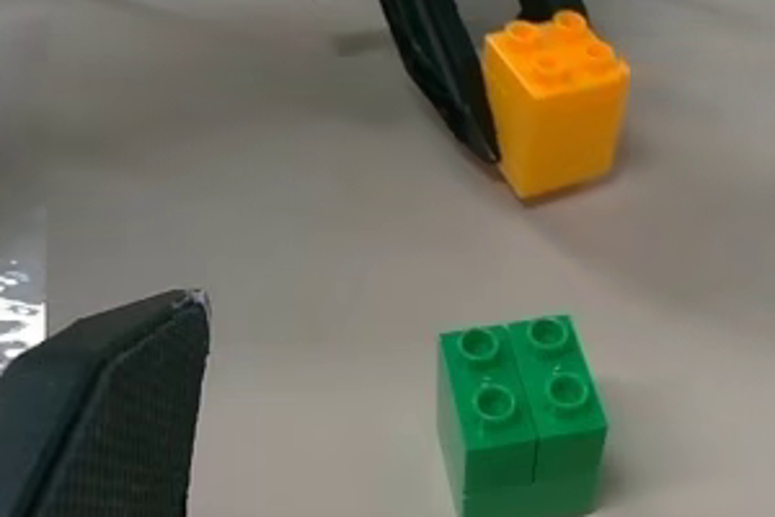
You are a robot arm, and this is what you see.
How wide is the green cube at (554,373) where the fingers would close on it?
12 mm

Let's figure out how wide the yellow-orange cube at (554,81) is.
34 mm

How far away does the green cube at (554,373) sit from the point where this was shot?
188 mm

